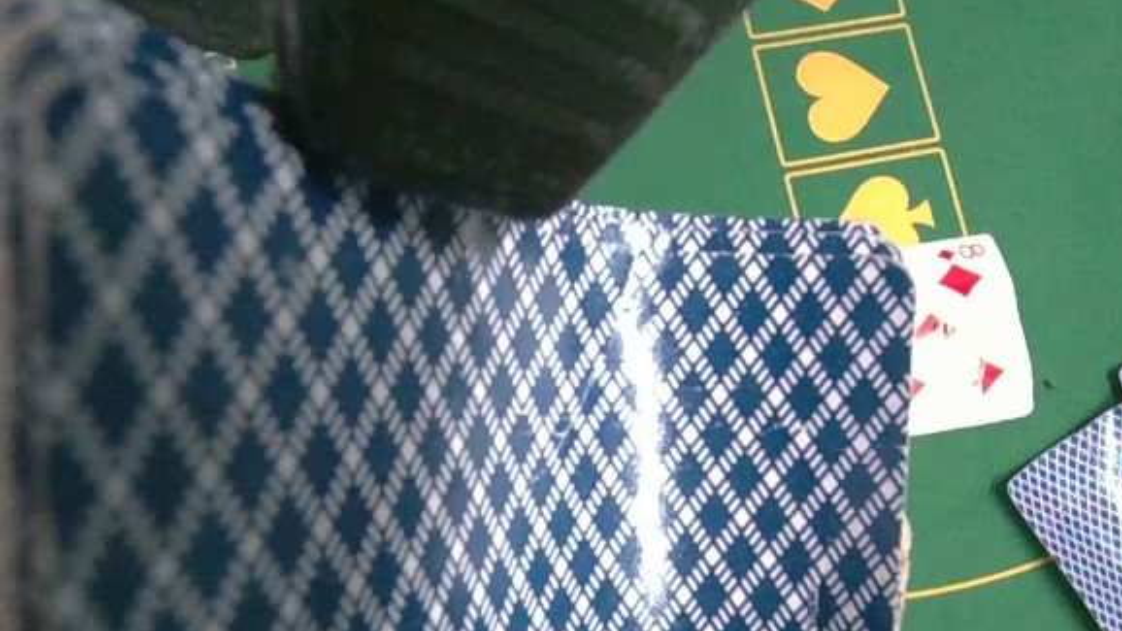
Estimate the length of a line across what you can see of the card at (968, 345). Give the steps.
Real size ~ 6.1 cm
Edges: (964, 240), (972, 426)
Apparent size = sqrt((972 - 964)**2 + (426 - 240)**2) = 186 px
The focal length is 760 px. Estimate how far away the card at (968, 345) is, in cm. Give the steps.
Depth = focal length * real size / apparent size = 760 * 6.1 / 186 = 24.9 cm
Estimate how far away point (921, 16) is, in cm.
25.7
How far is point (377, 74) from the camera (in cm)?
3.1
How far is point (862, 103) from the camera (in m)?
0.251
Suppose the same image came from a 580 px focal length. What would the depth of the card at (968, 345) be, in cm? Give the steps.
Depth = focal length * real size / apparent size = 580 * 6.1 / 186 = 19.0 cm
